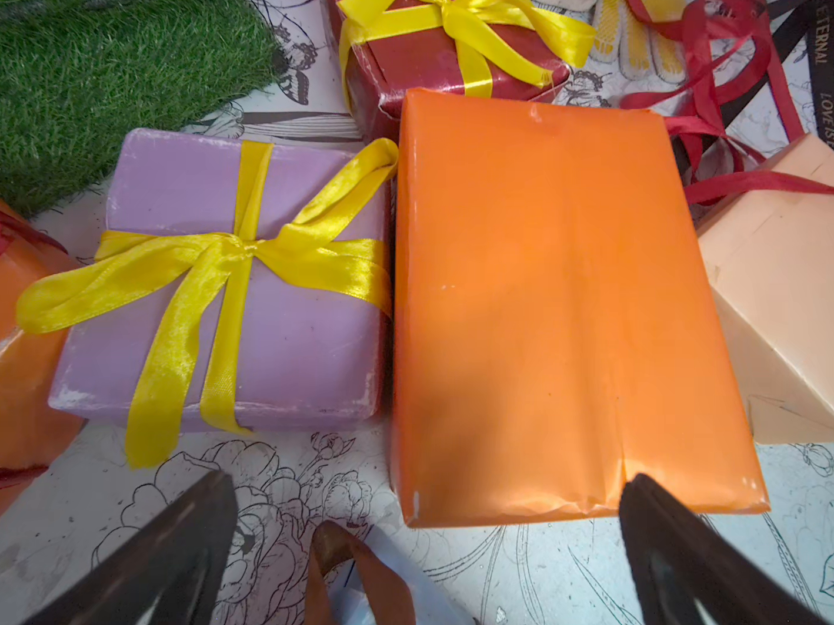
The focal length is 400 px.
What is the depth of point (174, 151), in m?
0.197
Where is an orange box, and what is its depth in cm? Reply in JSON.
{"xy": [564, 379], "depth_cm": 15.3}
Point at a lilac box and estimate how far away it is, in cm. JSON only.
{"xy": [314, 335], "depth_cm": 17.7}
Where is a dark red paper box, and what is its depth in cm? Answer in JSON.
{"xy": [396, 64], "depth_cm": 24.1}
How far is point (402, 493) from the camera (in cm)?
13.7
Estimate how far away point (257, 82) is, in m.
0.306
